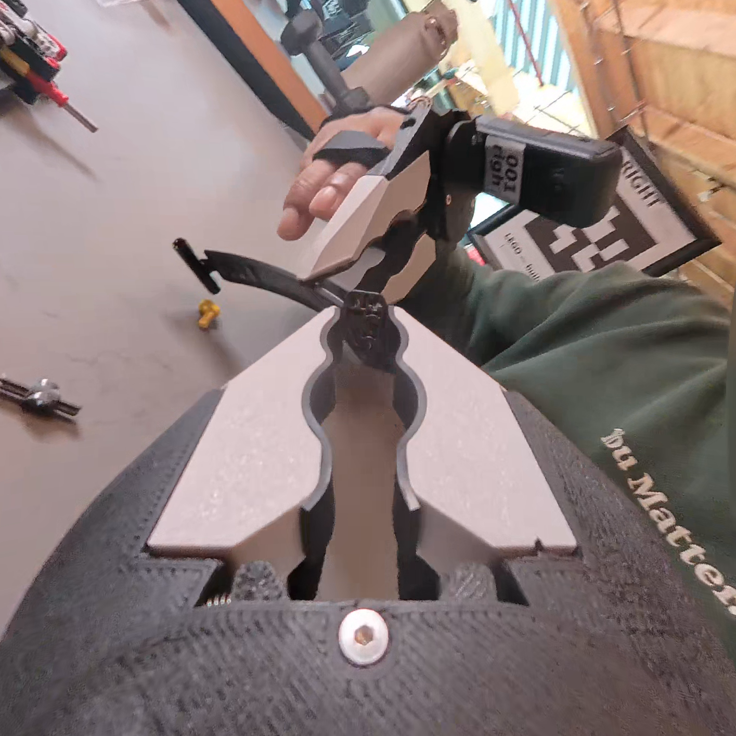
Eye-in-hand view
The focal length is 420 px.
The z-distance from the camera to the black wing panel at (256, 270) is 20 cm.
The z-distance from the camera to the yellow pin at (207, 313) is 22 cm.
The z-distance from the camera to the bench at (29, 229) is 17 cm.
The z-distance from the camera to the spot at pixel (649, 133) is 439 cm.
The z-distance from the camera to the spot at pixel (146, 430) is 16 cm.
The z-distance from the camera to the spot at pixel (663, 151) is 454 cm.
